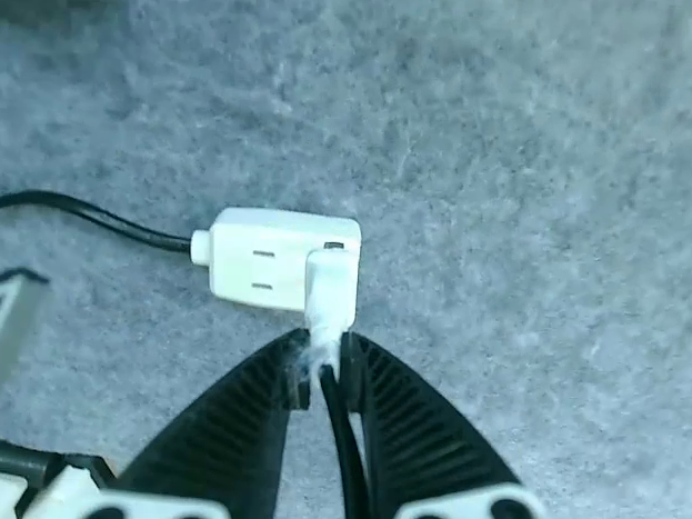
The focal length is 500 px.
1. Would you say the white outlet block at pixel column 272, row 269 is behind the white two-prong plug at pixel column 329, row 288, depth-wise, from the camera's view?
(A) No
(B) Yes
B
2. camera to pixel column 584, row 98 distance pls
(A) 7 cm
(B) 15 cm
B
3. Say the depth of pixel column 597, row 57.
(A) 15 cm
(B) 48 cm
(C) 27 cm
A
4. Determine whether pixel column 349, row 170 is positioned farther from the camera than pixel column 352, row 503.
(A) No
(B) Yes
B
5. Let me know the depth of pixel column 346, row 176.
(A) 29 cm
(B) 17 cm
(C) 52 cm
B
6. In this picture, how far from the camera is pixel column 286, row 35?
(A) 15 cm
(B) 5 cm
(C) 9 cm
A
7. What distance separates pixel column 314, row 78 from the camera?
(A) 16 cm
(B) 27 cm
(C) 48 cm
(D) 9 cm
A
